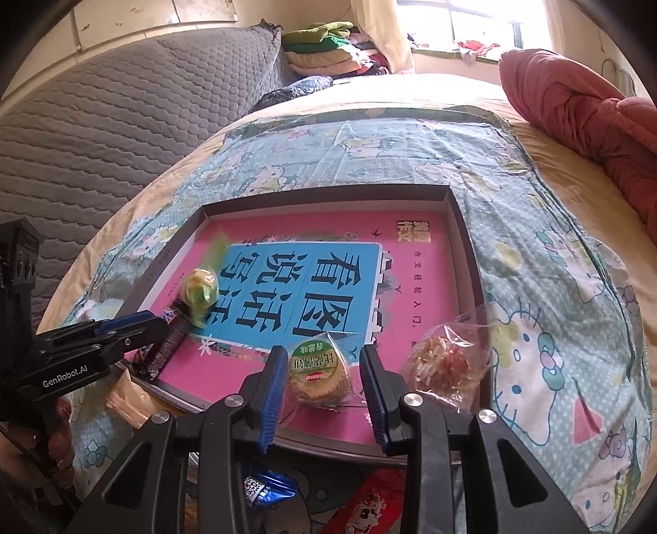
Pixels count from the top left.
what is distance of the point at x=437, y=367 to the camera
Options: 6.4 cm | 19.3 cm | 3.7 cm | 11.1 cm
11.1 cm
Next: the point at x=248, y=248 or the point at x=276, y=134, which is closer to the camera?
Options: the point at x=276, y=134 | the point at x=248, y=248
the point at x=248, y=248
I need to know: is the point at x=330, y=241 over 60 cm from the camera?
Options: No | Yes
No
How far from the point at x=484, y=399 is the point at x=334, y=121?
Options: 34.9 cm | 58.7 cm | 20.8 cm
58.7 cm
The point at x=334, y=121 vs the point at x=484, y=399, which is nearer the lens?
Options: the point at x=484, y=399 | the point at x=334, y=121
the point at x=484, y=399
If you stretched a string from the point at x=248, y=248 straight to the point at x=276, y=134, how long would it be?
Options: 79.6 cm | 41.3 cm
41.3 cm
